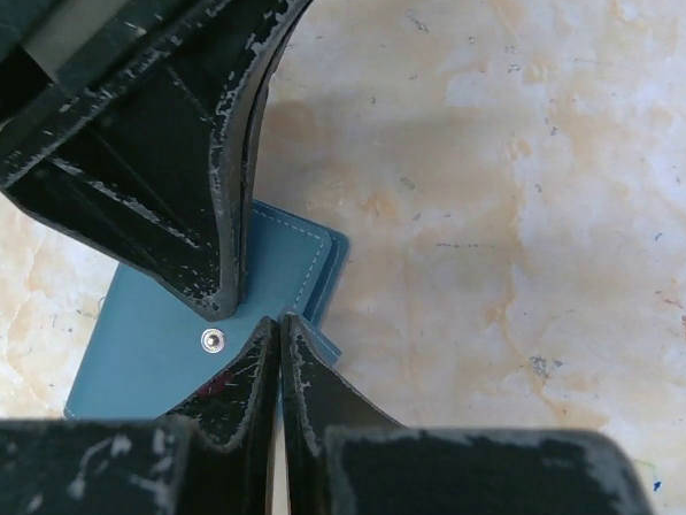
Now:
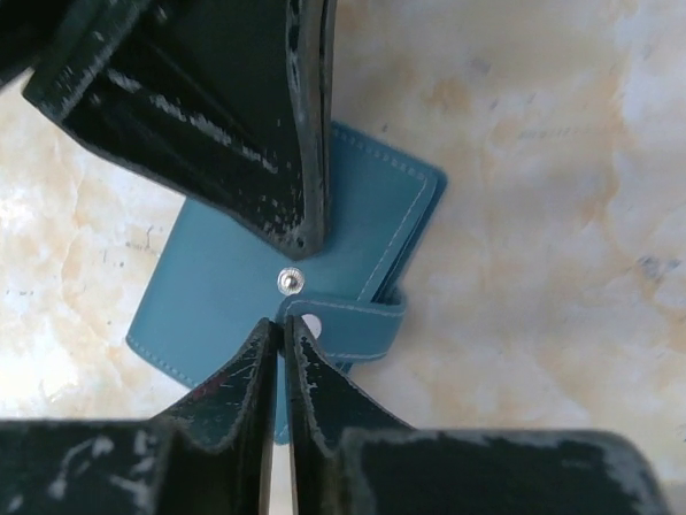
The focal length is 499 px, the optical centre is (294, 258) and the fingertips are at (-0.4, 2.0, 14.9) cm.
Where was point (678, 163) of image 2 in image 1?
[562, 280]
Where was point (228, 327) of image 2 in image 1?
[157, 386]
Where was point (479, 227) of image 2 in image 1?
[400, 320]
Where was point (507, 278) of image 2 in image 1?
[422, 367]
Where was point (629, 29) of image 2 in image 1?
[525, 167]
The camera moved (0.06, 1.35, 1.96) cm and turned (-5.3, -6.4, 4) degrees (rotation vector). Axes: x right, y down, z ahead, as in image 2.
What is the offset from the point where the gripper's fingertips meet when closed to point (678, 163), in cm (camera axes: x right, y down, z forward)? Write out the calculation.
Match in image 1: (562, 280)
Lens distortion: small
Corrected for the turn = (562, 280) rotated by (5.3, 6.4, -4) degrees = (639, 212)
Parallax in y = 212 − 163 = 49 px
Pixels from centre = 212 − 258 = -46 px
Depth = (focal length × move down − pixels from centre × move ahead) ÷ parallax = (499 × 1.35 − (-46) × 1.96) ÷ 49 = (673.65 − (-90.16)) ÷ 49 = 763.81 ÷ 49 = 15.6 cm
Right of the camera ≈ 12.2 cm
Down from the camera ≈ -3.0 cm
Offset = (right, down, depth) − fingertips = (12.2, -3.0, 15.6) − (-0.4, 2.0, 14.9) = (12.6, -5.0, 0.7) cm
Between the fingers? no
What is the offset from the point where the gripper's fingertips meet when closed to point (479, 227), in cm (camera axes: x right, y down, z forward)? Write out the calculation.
Match in image 1: (400, 320)
Lens distortion: small
Corrected for the turn = (400, 320) rotated by (5.3, 6.4, -4) degrees = (462, 265)
Parallax in y = 265 − 227 = 38 px
Pixels from centre = 265 − 258 = 7 px
Depth = (focal length × move down − pixels from centre × move ahead) ÷ parallax = (499 × 1.35 − 7 × 1.96) ÷ 38 = (673.65 − 13.72) ÷ 38 = 659.93 ÷ 38 = 17.4 cm
Right of the camera = (x − centre x) × depth ÷ focal length = (479 − 294) × 17.4 ÷ 499 = 6.5 cm
Down from the camera = (y − centre y) × depth ÷ focal length = (227 − 258) × 17.4 ÷ 499 = -1.1 cm
Offset = (right, down, depth) − fingertips = (6.5, -1.1, 17.4) − (-0.4, 2.0, 14.9) = (6.9, -3.1, 2.5) cm
Between the fingers? no
